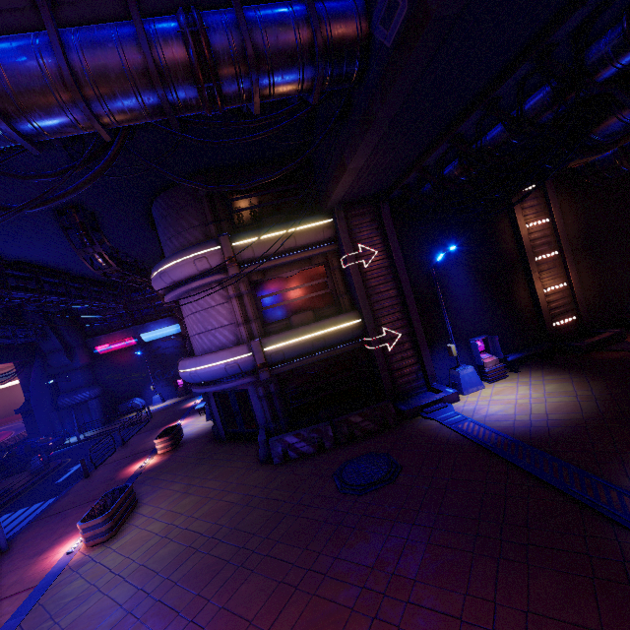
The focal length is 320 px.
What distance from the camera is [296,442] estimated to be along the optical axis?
40.0ft

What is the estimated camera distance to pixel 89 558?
31.2ft

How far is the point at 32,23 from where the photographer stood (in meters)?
6.28

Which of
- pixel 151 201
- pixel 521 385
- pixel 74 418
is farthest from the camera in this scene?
pixel 74 418

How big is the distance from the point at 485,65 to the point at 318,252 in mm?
8756

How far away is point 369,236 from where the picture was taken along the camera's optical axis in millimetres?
14234

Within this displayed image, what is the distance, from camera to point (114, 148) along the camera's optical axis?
763 centimetres

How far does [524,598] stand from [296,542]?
4.72 meters

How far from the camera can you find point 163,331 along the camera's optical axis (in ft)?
114

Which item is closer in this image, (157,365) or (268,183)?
(268,183)

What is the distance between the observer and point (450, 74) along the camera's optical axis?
22.0ft

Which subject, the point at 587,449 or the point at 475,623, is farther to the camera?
the point at 587,449

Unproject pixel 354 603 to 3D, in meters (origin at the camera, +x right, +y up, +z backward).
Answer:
(0.72, -5.24, -5.71)

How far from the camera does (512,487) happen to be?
739cm

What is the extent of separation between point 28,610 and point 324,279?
14041 millimetres

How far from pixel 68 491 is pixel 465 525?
60.3ft

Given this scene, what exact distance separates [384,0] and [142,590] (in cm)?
1407

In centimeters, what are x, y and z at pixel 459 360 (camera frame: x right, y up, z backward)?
(633, -201, -1382)

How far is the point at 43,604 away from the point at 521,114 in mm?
17285

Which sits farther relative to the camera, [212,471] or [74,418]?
[74,418]

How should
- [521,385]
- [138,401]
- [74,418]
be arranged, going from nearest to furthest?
[521,385] < [74,418] < [138,401]

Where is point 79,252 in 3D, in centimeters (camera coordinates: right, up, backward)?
(-1093, 290, -1460)

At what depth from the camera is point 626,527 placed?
5.60m
